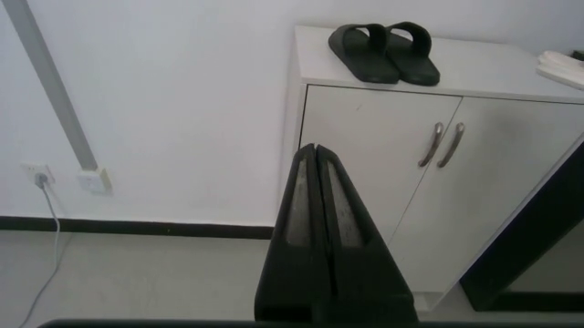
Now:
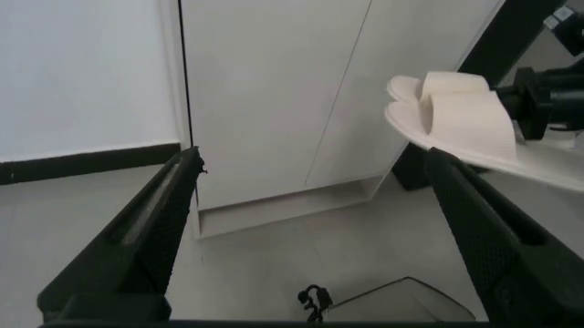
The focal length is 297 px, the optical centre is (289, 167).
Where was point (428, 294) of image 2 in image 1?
out of view
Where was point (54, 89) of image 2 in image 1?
[158, 175]
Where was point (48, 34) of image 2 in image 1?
[163, 145]
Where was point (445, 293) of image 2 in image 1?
out of view
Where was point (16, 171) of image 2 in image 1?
[120, 223]
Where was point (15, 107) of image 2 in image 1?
[131, 184]
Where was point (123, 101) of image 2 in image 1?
[202, 185]
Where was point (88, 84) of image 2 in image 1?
[180, 173]
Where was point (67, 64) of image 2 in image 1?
[170, 161]
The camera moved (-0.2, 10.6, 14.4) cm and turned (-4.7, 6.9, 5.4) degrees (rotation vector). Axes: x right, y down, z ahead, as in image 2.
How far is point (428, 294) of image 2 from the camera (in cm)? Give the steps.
Match in image 1: out of view, so can't triangulate
Estimated depth ≈ 48.7 cm
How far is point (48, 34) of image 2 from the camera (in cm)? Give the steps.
Match in image 1: (163, 145)
Lens distortion: small
Without the rotation = (163, 145) rotated by (4.7, -6.9, -5.4) degrees = (114, 133)
Shift in y = 133 − 34 = 99 px
Pixels from centre = 133 − 167 = -34 px
Depth = (focal length × move down − pixels from centre × move ahead) / shift = (297 × 10.6 − (-34) × 14.4) / 99 = (3148.2 − (-489.6)) / 99 = 3637.8 / 99 = 36.7 cm
